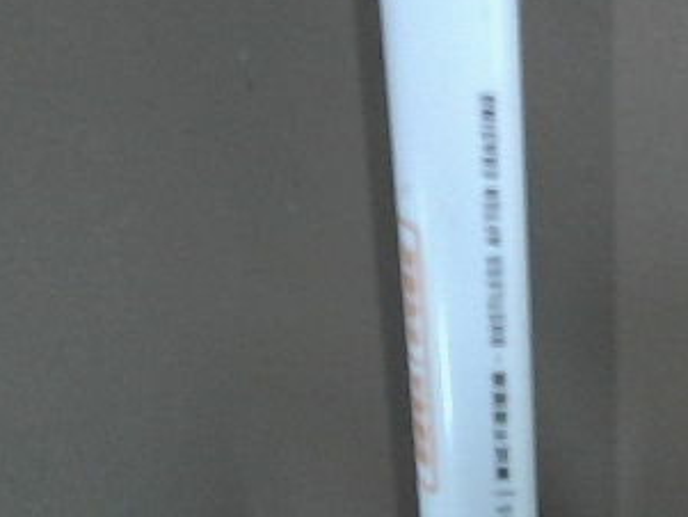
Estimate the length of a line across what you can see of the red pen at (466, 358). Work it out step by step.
Actual span ≈ 1.5 cm
Edge pixels: (408, 362), (531, 354)
Span in the image = √((531 − 408)² + (362 − 354)²) = 123 px
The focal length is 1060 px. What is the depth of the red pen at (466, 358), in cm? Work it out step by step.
Distance = focal length × actual span / span in the image = 1060 × 1.5 / 123 = 12.9 cm
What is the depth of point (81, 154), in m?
0.136
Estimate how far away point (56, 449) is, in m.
0.149
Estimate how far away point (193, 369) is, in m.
0.144
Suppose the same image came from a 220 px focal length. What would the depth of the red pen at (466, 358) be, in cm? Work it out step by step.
Distance = focal length × actual span / span in the image = 220 × 1.5 / 123 = 2.7 cm
